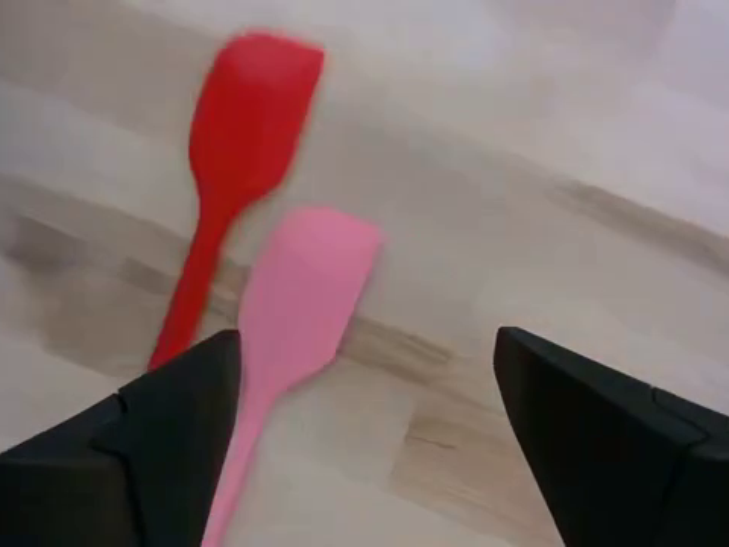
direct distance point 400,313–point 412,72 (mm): 88
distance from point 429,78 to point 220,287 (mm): 108
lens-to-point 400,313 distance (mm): 180
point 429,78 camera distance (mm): 181
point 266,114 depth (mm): 178
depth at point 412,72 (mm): 181
